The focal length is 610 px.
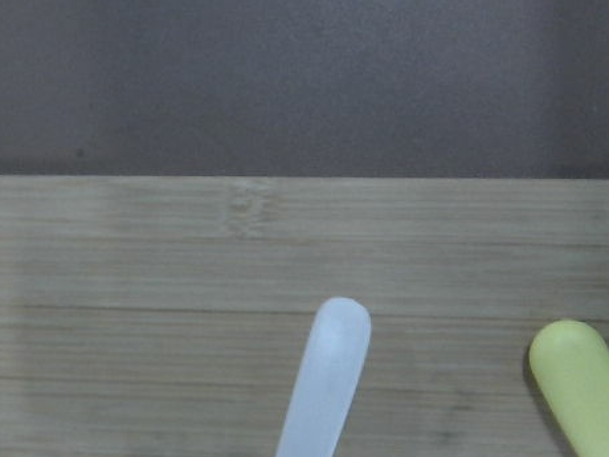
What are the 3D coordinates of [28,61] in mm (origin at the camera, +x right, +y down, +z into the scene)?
(-95, -57, 209)

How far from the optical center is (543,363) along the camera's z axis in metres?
0.18

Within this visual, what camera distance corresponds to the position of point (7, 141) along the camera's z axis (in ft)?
0.68

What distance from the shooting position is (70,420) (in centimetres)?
18.3

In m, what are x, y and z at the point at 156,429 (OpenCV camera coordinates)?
(-0.045, 0.062, 0.183)

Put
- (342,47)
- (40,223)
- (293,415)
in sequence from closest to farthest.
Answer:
(293,415)
(40,223)
(342,47)

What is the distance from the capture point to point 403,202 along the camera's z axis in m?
0.19

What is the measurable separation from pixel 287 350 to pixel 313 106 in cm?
8.1

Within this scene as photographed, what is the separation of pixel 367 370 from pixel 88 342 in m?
0.09

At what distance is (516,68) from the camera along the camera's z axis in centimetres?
20.8

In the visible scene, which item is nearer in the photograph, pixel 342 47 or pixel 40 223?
pixel 40 223

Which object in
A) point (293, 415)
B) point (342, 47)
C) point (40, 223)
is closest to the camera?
point (293, 415)

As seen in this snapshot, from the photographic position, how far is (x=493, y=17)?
21.0 cm

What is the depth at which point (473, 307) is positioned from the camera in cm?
18.6

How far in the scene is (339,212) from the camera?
18.9 centimetres

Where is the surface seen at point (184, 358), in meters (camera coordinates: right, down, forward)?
(-0.037, 0.040, 0.185)

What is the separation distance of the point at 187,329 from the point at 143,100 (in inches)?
3.15

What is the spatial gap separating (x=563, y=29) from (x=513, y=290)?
0.09m

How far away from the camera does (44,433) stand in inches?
7.19

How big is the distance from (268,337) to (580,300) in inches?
3.69

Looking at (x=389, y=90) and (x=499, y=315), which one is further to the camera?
(x=389, y=90)

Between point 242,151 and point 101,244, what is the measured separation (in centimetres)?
5.6

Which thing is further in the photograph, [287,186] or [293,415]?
[287,186]
